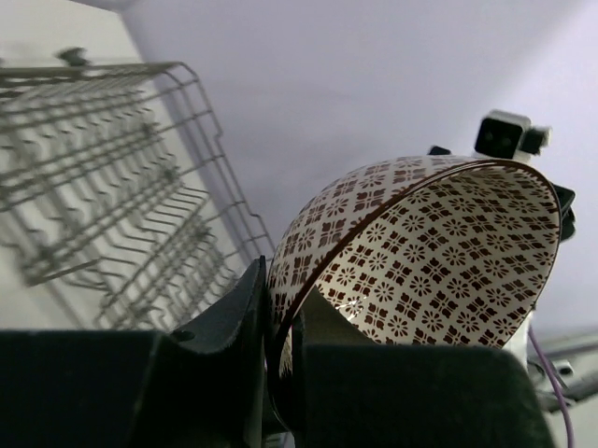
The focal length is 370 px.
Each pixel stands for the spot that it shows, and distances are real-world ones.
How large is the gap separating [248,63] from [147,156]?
0.892 feet

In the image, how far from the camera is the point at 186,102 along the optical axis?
0.72m

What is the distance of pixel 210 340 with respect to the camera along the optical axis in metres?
0.07

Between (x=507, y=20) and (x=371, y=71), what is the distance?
244mm

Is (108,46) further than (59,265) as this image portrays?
Yes

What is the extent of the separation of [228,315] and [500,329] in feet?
0.43

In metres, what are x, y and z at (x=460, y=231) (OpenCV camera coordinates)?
(0.072, 0.002, 0.162)

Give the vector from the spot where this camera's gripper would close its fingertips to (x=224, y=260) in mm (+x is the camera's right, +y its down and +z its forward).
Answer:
(-141, 52, 589)

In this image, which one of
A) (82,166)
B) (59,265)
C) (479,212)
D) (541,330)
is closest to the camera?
(479,212)

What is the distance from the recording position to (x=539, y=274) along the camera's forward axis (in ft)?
0.50

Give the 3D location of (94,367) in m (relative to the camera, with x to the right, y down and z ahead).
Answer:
(-0.018, 0.012, 0.032)

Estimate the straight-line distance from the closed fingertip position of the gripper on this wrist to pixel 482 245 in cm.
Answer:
8.9

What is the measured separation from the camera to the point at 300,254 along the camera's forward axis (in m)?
0.10

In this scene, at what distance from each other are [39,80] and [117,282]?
23.8 centimetres

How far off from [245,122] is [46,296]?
499mm

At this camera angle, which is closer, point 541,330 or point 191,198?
point 191,198

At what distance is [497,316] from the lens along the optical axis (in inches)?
6.37

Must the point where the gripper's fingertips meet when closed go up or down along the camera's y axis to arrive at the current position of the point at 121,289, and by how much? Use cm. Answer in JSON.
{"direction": "down", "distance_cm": 6.1}

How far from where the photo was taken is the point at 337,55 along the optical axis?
2.235 ft

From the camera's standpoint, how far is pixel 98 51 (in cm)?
56.8

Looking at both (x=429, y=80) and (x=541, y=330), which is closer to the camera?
(x=429, y=80)

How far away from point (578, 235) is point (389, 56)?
0.57 metres

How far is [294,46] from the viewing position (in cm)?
68.2

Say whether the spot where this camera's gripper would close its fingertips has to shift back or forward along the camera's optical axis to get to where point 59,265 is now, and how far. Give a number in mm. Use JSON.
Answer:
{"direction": "forward", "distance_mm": 235}

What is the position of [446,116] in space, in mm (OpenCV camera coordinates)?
(287, -213, 703)

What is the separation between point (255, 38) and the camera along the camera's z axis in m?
0.68

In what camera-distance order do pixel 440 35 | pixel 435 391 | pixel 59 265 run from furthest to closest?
pixel 440 35 > pixel 59 265 > pixel 435 391
